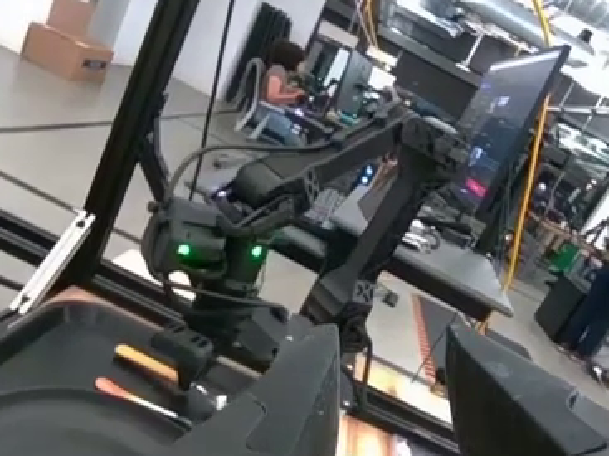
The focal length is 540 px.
the surface at 438,281-to-surface at 578,169 depth gap	3.58 m
less depth (the surface at 5,319 vs the surface at 528,380)	the surface at 528,380
the surface at 496,73 z-depth	1.42 m
